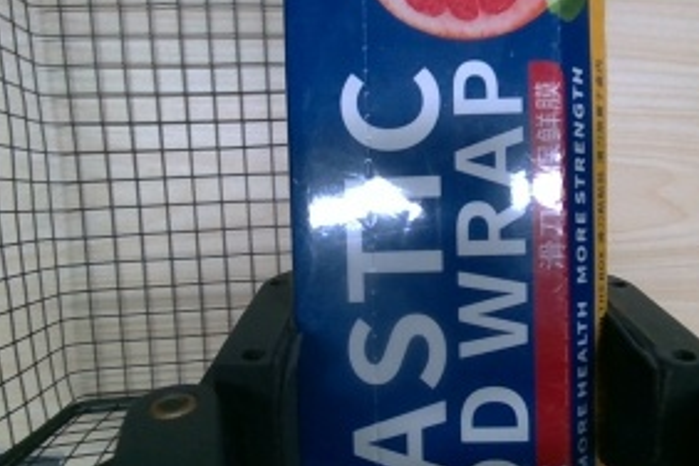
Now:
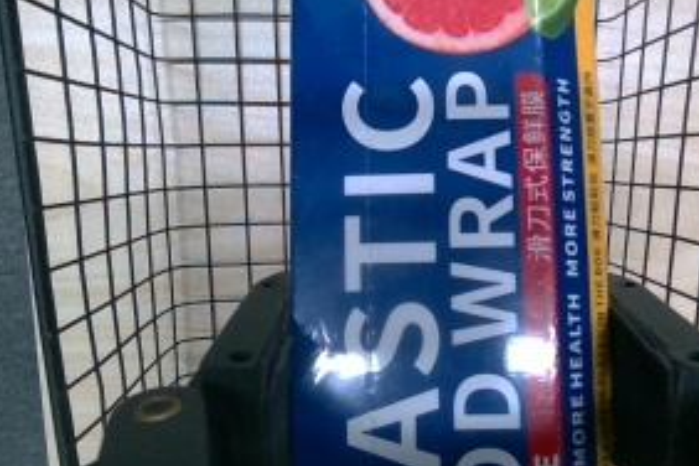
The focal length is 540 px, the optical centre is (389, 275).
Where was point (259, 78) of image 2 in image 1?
[114, 105]
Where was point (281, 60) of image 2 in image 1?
[130, 93]
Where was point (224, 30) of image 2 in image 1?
[88, 74]
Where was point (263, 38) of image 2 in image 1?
[117, 78]
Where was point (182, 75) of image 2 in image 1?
[60, 104]
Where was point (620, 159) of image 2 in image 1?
hidden
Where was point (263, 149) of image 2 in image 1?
[120, 154]
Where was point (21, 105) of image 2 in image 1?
out of view
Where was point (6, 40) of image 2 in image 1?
out of view
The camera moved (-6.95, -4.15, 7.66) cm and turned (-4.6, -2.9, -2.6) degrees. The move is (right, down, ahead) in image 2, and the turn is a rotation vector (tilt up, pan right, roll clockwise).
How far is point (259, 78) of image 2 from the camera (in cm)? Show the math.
In image 1: (114, 105)
Lens distortion: small
With the camera's turn undone = (114, 105) rotated by (4.6, 2.9, 2.6) degrees = (149, 49)
Parallax in x = 149 − 259 = -110 px
Pixels from centre = 149 − 389 = -240 px
Depth = (focal length × move right − pixels from centre × move ahead) / parallax = (540 × (-6.95) − (-240) × 7.66) / (-110) = (-3753 − (-1838.4)) / (-110) = -1914.6 / (-110) = 17.4 cm
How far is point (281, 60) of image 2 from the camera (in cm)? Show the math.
In image 1: (130, 93)
Lens distortion: small
With the camera's turn undone = (130, 93) rotated by (4.6, 2.9, 2.6) degrees = (165, 37)
Parallax in x = 165 − 281 = -116 px
Pixels from centre = 165 − 389 = -224 px
Depth = (focal length × move right − pixels from centre × move ahead) / parallax = (540 × (-6.95) − (-224) × 7.66) / (-116) = (-3753 − (-1715.84)) / (-116) = -2037.16 / (-116) = 17.6 cm
